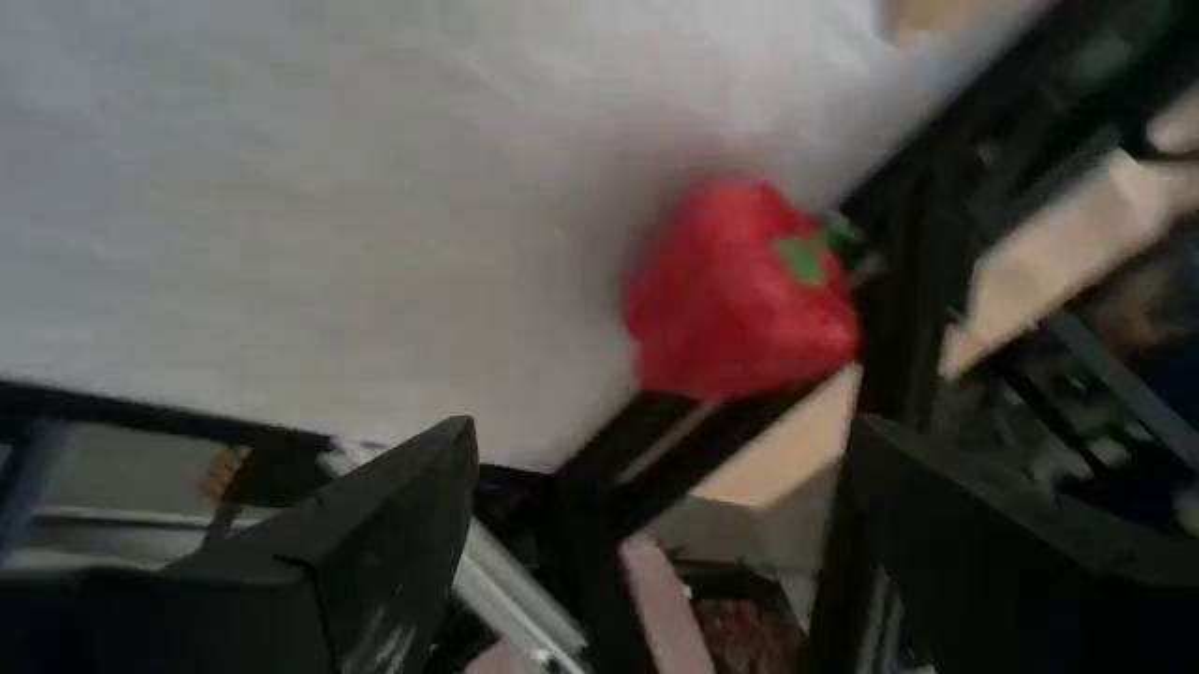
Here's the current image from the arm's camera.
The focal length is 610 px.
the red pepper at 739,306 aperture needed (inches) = 3.0
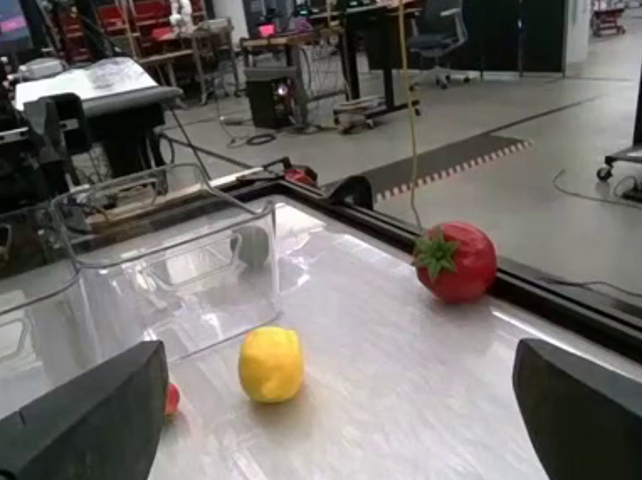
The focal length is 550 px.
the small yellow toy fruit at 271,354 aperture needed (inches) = 1.8
